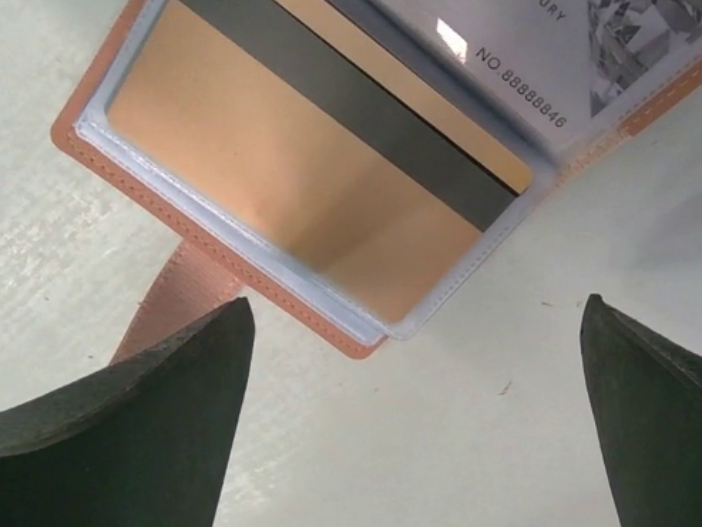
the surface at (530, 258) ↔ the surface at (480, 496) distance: 9.8 cm
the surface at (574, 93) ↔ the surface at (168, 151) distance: 9.4 cm
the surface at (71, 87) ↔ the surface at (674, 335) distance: 17.4 cm
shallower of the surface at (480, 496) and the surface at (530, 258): The surface at (530, 258)
